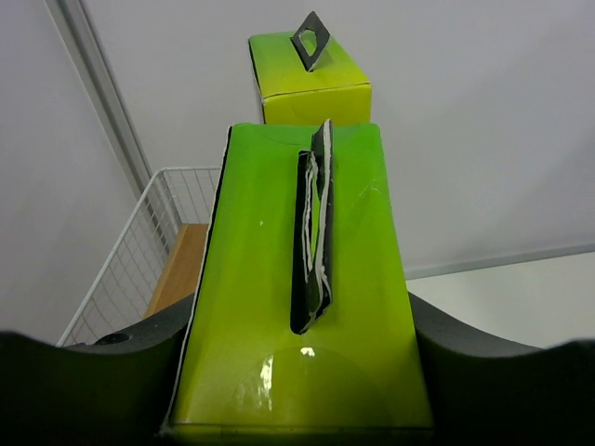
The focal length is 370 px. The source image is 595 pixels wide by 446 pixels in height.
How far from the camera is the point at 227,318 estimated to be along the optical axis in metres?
0.078

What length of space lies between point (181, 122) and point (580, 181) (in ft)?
2.577

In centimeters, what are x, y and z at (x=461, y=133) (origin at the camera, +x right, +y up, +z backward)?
(27.0, 15.6, -61.7)

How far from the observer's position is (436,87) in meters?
0.553

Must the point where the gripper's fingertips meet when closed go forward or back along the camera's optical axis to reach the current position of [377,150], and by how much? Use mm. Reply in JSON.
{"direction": "back", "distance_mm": 35}

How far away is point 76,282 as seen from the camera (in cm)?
39.7

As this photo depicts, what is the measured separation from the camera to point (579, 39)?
0.537 meters

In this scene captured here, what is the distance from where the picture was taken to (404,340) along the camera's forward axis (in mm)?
73

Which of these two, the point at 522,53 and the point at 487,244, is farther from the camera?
the point at 487,244

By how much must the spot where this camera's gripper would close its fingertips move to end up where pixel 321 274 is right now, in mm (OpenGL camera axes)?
(5, 8, 73)

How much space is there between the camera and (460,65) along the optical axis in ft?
1.752

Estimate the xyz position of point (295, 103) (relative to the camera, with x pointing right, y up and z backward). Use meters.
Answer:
(-0.004, 0.057, -0.172)

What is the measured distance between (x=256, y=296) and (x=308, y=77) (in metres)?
0.134

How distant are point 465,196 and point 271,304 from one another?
725mm

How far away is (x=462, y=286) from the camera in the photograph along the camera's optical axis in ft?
2.662

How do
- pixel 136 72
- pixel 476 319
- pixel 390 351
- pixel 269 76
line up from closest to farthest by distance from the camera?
pixel 390 351
pixel 269 76
pixel 136 72
pixel 476 319

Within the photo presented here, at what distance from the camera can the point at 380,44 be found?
0.496 metres

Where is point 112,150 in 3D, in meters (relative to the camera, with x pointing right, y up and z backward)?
(-0.269, 0.106, -0.512)

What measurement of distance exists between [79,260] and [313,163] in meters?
0.405

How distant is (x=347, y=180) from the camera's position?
0.104m

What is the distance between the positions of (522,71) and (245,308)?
0.646 m

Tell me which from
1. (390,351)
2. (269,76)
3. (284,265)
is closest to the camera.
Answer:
(390,351)

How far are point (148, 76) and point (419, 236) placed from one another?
0.588 m

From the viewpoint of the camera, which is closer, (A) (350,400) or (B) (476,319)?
(A) (350,400)

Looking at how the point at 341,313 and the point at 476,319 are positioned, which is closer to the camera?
the point at 341,313

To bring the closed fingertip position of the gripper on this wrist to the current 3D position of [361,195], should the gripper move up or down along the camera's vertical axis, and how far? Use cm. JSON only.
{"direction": "up", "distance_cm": 2.7}

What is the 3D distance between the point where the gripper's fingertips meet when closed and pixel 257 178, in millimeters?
56
